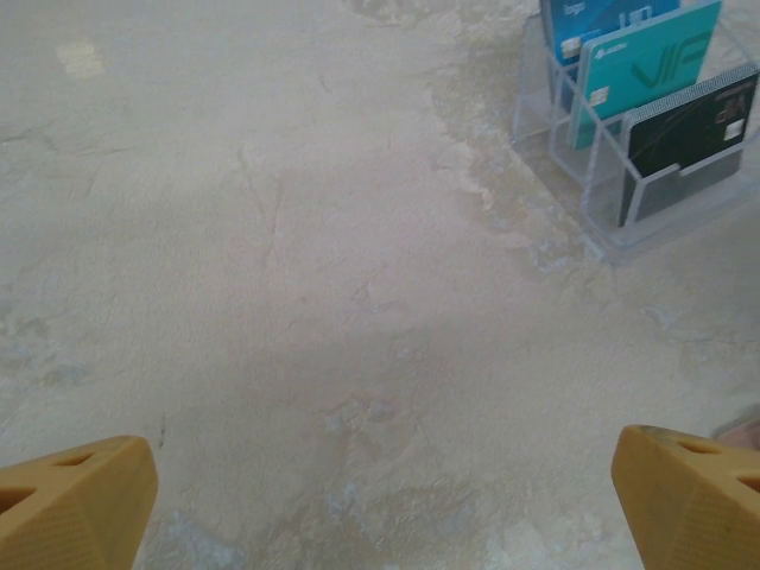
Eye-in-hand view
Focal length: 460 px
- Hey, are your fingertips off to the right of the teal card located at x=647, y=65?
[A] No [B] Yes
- A
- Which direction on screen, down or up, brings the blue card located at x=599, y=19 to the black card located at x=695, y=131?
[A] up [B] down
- B
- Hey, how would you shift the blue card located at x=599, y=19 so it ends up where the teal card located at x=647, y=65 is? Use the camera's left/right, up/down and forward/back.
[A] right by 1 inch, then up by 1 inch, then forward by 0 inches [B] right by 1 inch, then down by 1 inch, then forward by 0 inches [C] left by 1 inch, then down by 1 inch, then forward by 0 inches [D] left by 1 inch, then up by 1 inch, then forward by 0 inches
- B
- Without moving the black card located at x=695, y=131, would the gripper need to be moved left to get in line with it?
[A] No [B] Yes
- A
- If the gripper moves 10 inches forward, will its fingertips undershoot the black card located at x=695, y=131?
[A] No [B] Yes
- A
